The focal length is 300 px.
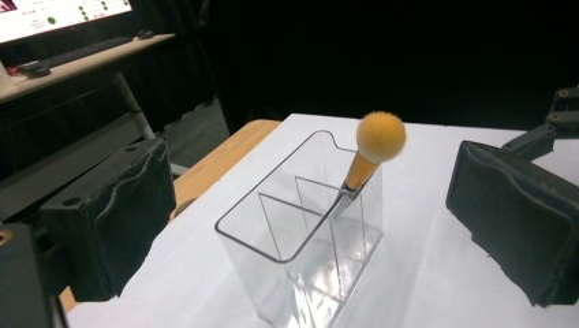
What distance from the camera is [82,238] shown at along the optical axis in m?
0.061

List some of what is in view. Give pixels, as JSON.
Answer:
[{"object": "monitor", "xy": [62, 10]}, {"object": "organiser", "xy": [301, 233]}]

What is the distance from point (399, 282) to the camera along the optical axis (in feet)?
0.792

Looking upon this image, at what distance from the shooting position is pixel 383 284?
0.242 meters

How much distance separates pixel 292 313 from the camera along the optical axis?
0.185m

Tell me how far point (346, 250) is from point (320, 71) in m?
1.121

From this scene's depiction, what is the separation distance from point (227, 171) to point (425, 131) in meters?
0.297

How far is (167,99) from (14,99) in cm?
153.2

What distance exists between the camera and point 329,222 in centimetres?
18.0

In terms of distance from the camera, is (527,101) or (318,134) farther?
(527,101)

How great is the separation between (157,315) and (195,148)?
1.842 m

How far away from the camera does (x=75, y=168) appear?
1.452 m

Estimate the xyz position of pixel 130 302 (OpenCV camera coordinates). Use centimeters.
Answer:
(-15.0, 13.0, 27.6)

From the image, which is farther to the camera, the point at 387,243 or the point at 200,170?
the point at 200,170

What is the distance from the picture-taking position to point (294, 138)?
47.1 cm

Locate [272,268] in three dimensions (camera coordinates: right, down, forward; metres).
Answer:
(-0.009, 0.057, 0.163)

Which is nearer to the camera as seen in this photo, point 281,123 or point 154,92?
point 281,123

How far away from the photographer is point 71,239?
6.1 cm
